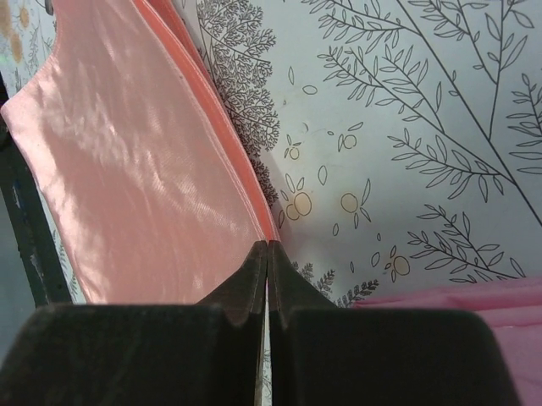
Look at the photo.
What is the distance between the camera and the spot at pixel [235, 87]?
6.9 inches.
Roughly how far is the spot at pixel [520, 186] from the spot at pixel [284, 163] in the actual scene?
3.7 inches.
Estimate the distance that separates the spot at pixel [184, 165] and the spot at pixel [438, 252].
5.8 inches.
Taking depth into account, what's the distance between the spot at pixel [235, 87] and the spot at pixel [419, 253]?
4.7 inches.
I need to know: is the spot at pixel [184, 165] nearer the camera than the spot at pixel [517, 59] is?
No.
